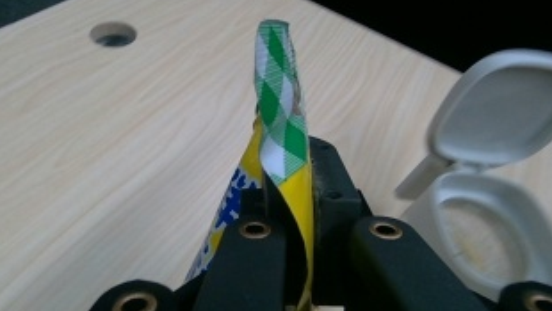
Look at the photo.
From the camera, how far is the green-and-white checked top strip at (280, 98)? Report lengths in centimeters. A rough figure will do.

around 9 centimeters

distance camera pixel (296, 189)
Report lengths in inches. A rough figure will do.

around 3 inches

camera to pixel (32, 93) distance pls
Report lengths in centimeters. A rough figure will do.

around 35 centimeters

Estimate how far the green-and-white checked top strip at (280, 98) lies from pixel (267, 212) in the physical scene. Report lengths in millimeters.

around 27 millimeters

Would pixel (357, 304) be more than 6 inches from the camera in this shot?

no

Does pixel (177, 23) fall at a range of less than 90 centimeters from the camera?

yes

